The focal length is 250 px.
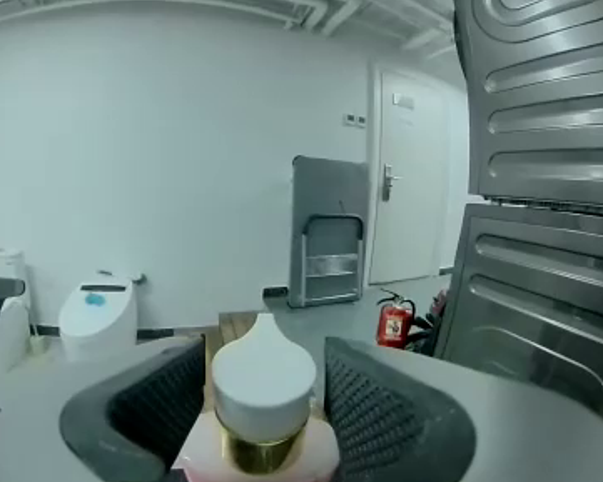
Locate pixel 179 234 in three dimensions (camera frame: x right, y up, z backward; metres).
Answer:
(-0.857, 0.037, -1.645)

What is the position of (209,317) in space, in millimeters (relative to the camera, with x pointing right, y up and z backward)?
(-700, -610, -1847)

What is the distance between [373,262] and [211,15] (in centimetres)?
252.2

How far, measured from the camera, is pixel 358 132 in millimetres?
2066

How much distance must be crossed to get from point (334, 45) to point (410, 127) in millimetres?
1055

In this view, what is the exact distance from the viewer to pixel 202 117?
1555 millimetres

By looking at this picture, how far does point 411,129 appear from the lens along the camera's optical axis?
2.289 metres

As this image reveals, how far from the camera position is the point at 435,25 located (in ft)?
5.415

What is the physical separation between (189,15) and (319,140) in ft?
4.708

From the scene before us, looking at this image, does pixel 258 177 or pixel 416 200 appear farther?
pixel 416 200

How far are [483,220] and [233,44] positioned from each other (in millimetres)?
1972

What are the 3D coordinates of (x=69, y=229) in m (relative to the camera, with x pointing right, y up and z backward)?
(-1.598, 0.048, -1.314)

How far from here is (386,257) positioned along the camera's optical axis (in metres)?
2.425

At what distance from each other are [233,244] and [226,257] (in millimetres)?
112

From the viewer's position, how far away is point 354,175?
1893 millimetres

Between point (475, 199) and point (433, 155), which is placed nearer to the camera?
point (433, 155)

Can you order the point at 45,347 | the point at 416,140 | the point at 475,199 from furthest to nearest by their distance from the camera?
the point at 475,199
the point at 416,140
the point at 45,347

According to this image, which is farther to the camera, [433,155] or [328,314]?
[433,155]

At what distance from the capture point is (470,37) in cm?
45.1

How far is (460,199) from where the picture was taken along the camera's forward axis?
2.731 meters

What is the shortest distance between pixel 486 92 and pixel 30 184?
7.857 ft

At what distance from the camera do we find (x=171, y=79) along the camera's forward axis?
140.7 cm

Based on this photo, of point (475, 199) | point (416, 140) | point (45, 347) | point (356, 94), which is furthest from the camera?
point (475, 199)
